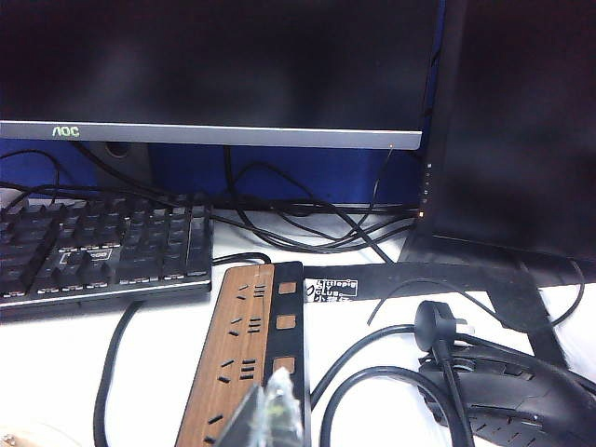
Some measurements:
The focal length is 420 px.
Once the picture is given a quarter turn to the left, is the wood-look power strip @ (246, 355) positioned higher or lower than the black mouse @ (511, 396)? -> lower
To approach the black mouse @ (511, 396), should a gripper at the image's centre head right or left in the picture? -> right
